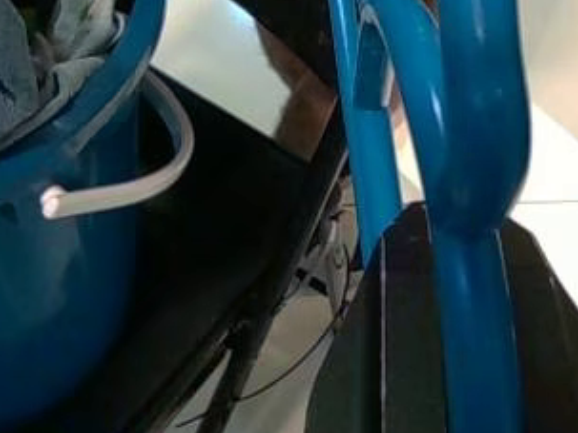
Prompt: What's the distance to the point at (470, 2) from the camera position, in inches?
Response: 2.3 in

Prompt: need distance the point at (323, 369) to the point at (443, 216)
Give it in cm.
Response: 2.1 cm

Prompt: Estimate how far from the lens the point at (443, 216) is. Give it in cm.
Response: 6.9 cm

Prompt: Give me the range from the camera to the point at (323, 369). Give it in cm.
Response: 7.9 cm

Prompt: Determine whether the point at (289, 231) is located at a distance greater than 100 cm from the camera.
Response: No

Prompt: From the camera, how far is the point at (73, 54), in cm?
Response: 35.0 cm

